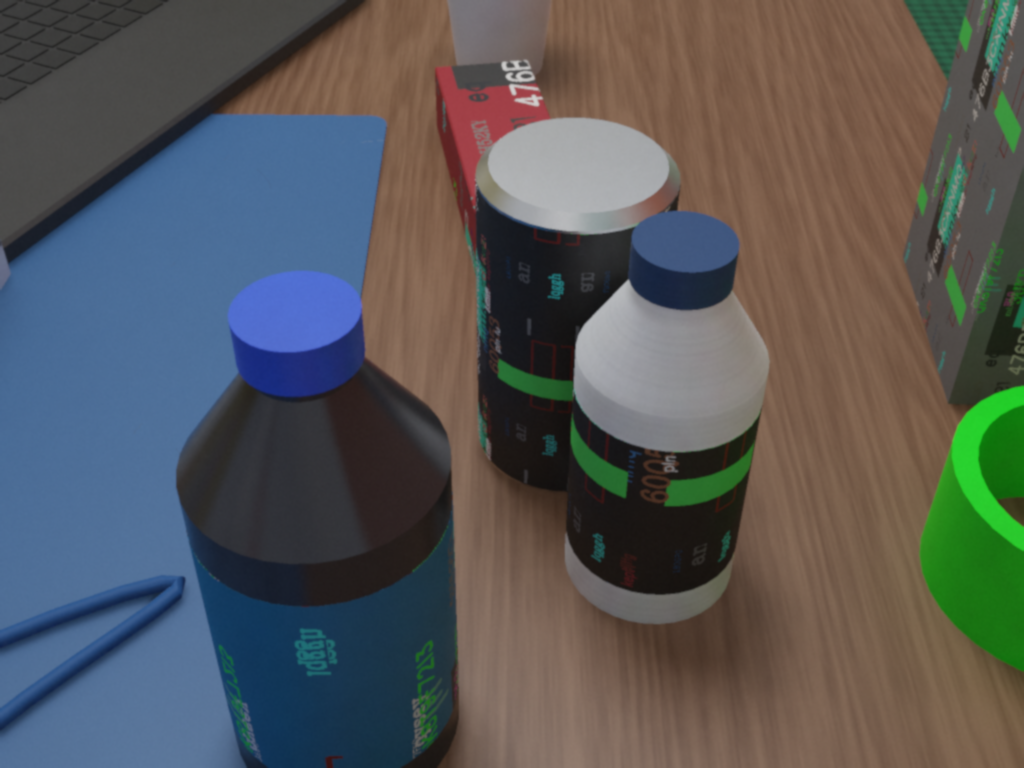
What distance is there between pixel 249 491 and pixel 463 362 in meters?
0.23

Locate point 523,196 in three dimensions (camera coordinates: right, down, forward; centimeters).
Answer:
(0.4, -5.8, 38.9)

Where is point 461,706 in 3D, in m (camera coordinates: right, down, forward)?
(-0.016, 0.100, 0.393)

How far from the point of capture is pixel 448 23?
0.76 metres

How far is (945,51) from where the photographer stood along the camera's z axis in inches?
100.87

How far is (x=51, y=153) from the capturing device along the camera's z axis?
612mm

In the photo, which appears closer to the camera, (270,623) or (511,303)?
(270,623)

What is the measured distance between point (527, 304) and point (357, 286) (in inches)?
6.54

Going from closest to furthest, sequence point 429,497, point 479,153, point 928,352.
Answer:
point 429,497, point 928,352, point 479,153

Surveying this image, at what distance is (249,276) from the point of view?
558mm

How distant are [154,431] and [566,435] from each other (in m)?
0.16

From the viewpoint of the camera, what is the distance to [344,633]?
31.0 centimetres

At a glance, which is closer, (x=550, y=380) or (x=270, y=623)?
(x=270, y=623)

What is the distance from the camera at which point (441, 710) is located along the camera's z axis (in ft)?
1.18

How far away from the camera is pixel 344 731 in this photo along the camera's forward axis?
33.6 cm

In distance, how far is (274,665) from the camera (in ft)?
1.05

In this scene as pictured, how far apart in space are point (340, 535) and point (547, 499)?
6.93 inches

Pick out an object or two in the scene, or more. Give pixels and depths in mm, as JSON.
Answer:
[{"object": "bottle", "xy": [324, 540], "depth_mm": 291}]
